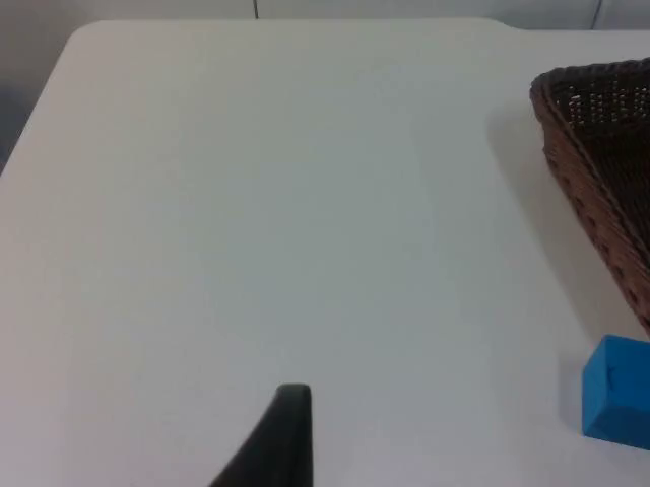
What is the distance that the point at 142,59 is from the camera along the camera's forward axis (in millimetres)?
688

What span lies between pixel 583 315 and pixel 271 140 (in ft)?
1.04

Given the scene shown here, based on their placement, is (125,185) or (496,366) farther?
(125,185)

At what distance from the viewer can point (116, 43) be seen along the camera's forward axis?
2.322 ft

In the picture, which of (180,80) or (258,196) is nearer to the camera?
(258,196)

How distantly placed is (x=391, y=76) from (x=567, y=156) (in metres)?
0.23

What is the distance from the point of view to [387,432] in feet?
1.35

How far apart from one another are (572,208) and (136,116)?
1.382 ft

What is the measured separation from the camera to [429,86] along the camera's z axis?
652mm

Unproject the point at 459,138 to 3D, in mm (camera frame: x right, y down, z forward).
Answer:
(125, -112, 599)

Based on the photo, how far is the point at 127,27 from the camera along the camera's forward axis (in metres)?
0.73

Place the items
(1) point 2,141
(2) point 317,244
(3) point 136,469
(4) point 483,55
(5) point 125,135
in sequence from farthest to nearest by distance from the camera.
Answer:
1. (1) point 2,141
2. (4) point 483,55
3. (5) point 125,135
4. (2) point 317,244
5. (3) point 136,469

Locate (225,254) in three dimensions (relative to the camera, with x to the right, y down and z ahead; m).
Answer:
(-0.084, 0.000, 0.510)

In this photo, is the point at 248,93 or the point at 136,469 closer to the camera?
the point at 136,469

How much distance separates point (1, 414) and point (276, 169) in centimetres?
29.5

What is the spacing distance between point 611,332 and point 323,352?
8.34 inches

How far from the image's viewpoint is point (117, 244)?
0.52 metres

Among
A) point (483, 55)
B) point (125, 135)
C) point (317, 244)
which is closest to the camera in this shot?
point (317, 244)

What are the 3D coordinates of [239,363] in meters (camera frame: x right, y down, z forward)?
(-0.064, 0.078, 0.446)

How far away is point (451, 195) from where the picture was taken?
551mm

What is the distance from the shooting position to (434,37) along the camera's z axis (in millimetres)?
710

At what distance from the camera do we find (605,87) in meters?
0.57

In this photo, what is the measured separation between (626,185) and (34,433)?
501mm
